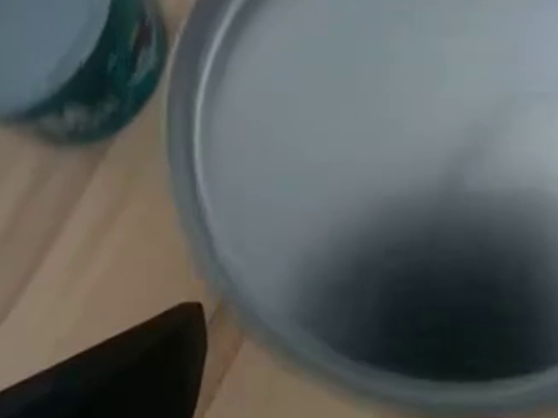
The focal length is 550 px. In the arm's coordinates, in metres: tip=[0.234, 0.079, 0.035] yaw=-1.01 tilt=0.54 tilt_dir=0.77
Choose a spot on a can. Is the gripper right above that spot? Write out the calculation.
Can: at (26, 24)
Going straight down, the gripper lands at: (410, 336)
Gap right in the picture ≈ -0.104 m
Gap up in the picture ≈ 0.086 m
Picture right, in the arm's axes = (cos(yaw), sin(yaw)) = (cos(-1.01), sin(-1.01)) = (0.532, -0.847)
Picture up, in the arm's axes = (-sin(yaw), cos(yaw)) = (0.847, 0.532)
Move = gap right × picture right + gap up × picture up = -0.104 × (0.532, -0.847) + 0.086 × (0.847, 0.532) = (0.018, 0.134) m
Goal = tip + move = (0.234, 0.079) + (0.018, 0.134) = (0.252, 0.213) m
Distance to move = √(0.018² + 0.134²) = 0.135 m
Lined up (within 0.02 m)? 0.135 ≥ 0.02, so no
